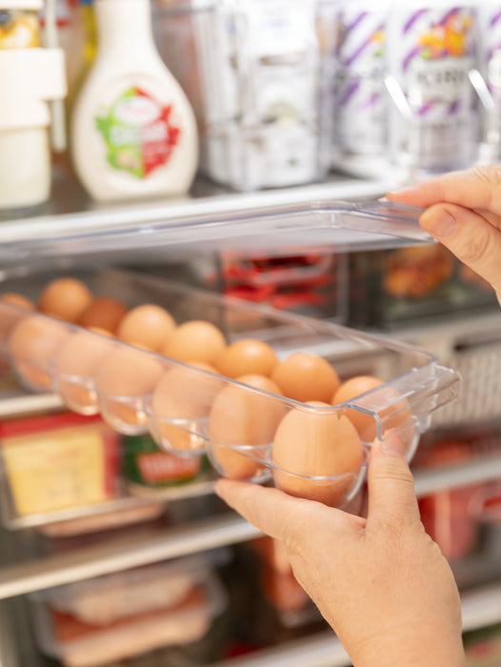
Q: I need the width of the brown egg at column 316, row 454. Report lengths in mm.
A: 51mm
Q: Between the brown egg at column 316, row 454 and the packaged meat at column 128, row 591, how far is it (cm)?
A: 56.5cm
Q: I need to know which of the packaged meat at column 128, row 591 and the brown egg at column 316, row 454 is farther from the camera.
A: the packaged meat
